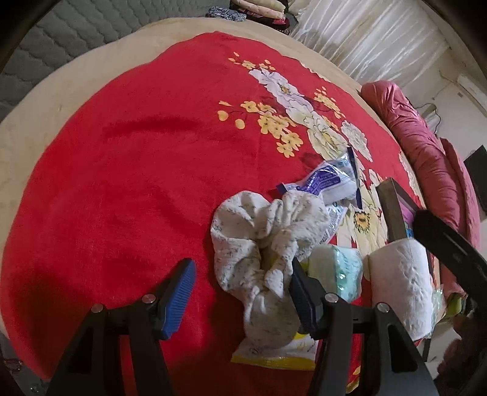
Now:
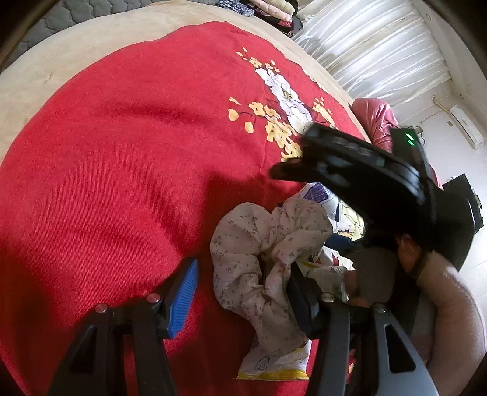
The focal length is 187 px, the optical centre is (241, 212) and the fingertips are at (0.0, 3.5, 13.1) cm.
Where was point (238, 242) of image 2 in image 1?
[238, 228]
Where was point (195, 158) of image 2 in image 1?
[189, 158]
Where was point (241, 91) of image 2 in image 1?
[233, 94]
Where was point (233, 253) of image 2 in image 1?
[234, 238]
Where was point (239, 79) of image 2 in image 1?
[231, 83]
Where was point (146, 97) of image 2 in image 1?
[143, 113]
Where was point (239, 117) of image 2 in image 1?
[229, 116]
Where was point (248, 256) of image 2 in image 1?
[248, 241]
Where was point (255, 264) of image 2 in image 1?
[255, 248]
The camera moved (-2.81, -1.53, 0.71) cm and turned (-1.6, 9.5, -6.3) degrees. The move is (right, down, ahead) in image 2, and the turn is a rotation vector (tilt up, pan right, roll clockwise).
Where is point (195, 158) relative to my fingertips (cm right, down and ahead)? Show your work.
In image 1: (189, 158)
Lens distortion: small
Corrected for the turn = (189, 158) rotated by (1.6, -9.5, 6.3) degrees = (160, 141)
Parallax in x = 160 - 195 = -35 px
Pixels from centre = 160 - 241 = -81 px
Depth = (focal length × move right - pixels from centre × move ahead) / parallax = (187 × (-2.81) - (-81) × 0.71) / (-35) = (-525.47 - (-57.51)) / (-35) = -467.96 / (-35) = 13.4 cm
Right of the camera ≈ -3.5 cm
Down from the camera ≈ -4.1 cm
Offset = (right, down, depth) - fingertips = (-3.5, -4.1, 13.4) - (0.0, 3.5, 13.1) = (-3.5, -7.6, 0.3) cm
Would the fingertips close on that exact spot? no
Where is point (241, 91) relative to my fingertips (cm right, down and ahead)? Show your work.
In image 1: (233, 94)
Lens distortion: noticeable, but triangulation still works here
Corrected for the turn = (233, 94) rotated by (1.6, -9.5, 6.3) degrees = (215, 83)
Parallax in x = 215 - 241 = -26 px
Pixels from centre = 215 - 241 = -26 px
Depth = (focal length × move right - pixels from centre × move ahead) / parallax = (187 × (-2.81) - (-26) × 0.71) / (-26) = (-525.47 - (-18.46)) / (-26) = -507.01 / (-26) = 19.5 cm
Right of the camera ≈ 0.0 cm
Down from the camera ≈ -14.8 cm
Offset = (right, down, depth) - fingertips = (0.0, -14.8, 19.5) - (0.0, 3.5, 13.1) = (0.0, -18.3, 6.4) cm
Would the fingertips close on that exact spot? no
